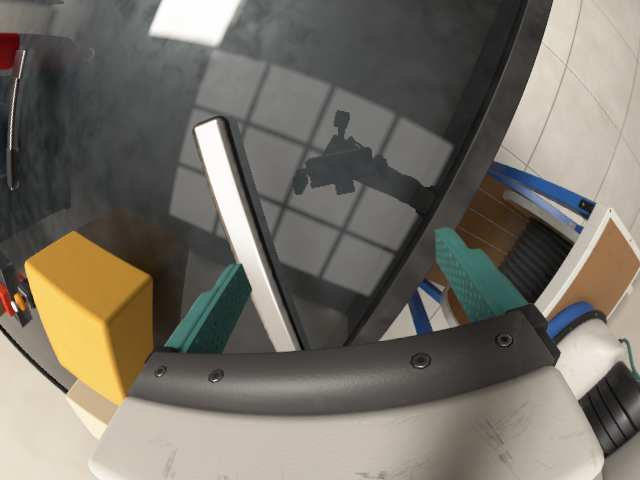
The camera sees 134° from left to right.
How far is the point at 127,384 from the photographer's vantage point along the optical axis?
0.290 metres

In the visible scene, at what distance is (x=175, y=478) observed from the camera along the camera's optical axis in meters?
0.033

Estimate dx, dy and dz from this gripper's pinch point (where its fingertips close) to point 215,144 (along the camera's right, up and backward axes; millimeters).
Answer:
(-102, 97, -66)

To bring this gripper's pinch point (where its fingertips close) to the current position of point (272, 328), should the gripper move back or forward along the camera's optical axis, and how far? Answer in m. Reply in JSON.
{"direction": "forward", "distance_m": 0.147}

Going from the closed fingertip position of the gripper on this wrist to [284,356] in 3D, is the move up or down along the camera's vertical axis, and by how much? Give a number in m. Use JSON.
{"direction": "down", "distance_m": 0.017}

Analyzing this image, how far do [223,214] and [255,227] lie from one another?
0.033 m

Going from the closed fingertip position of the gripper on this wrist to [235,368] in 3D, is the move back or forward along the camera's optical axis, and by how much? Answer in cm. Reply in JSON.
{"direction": "back", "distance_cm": 8.9}

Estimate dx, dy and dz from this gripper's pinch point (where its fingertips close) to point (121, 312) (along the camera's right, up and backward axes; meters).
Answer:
(-0.235, -0.069, -0.092)

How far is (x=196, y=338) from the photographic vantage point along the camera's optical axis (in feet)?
0.327

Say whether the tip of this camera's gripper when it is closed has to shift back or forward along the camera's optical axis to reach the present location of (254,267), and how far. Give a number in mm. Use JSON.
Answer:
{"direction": "forward", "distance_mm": 115}

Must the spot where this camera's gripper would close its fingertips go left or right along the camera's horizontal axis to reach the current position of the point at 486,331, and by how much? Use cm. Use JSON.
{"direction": "right", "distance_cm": 3.0}

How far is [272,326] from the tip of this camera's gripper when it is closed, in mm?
181

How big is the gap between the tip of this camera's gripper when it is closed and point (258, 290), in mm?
152

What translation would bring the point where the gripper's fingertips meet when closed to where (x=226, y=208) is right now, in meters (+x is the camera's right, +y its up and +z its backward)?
(-0.097, 0.042, -0.091)

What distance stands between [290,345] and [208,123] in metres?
0.256

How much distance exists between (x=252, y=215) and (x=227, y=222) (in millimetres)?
25

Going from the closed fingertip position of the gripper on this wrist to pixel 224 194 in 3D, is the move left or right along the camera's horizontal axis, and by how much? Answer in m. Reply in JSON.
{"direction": "left", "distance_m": 0.097}

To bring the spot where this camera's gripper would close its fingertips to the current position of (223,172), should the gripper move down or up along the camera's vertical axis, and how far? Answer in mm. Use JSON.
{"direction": "up", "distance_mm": 73}

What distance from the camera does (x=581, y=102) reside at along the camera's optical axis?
2.576ft

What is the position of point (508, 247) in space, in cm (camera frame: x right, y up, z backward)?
(81.8, -3.3, -98.8)
